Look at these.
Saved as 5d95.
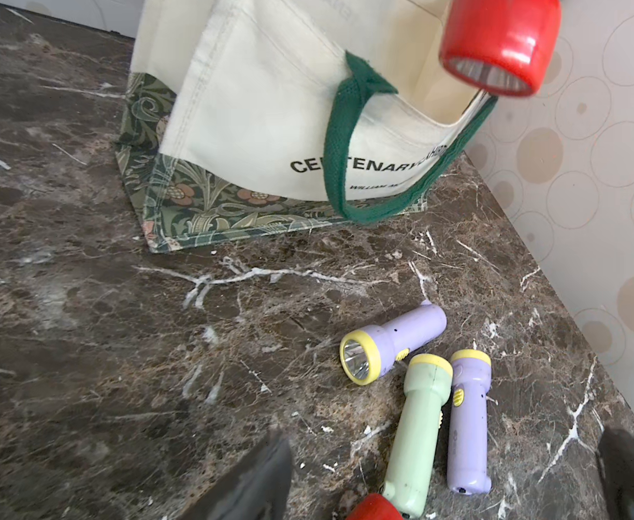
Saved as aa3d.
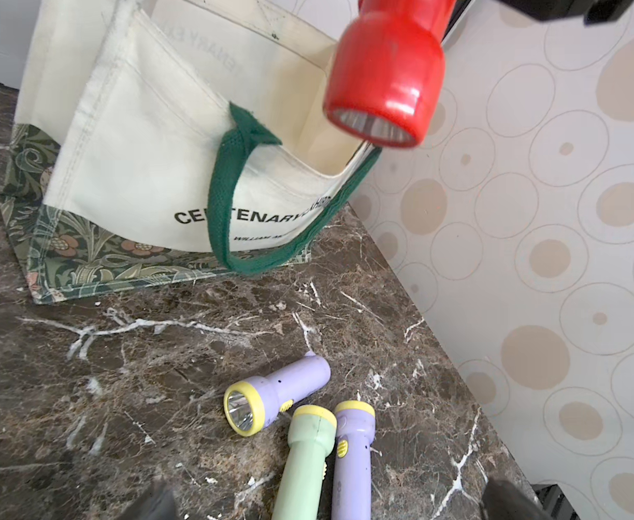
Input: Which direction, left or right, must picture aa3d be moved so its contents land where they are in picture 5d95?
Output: right
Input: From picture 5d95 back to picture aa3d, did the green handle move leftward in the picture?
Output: yes
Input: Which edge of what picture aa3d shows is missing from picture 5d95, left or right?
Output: right
